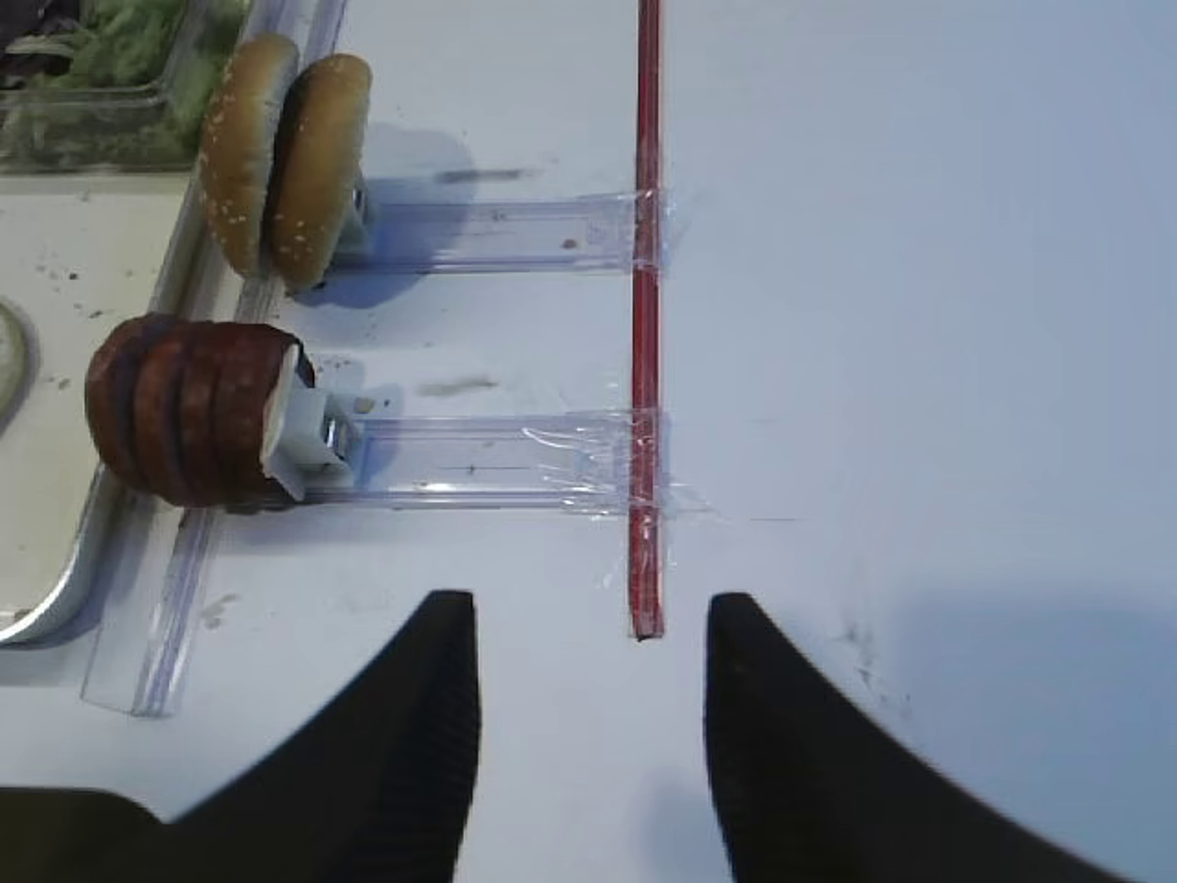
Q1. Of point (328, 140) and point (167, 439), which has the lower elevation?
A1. Point (167, 439).

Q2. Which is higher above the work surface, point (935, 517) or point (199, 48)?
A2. Point (199, 48).

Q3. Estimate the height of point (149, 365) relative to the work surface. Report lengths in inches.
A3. Approx. 3 inches.

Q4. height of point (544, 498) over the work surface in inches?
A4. Approx. 0 inches.

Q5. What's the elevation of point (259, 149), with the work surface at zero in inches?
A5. Approx. 3 inches.

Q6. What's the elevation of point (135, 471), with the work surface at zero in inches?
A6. Approx. 2 inches.

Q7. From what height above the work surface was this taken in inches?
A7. Approx. 12 inches.

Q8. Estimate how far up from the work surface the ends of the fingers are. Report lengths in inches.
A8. Approx. 7 inches.

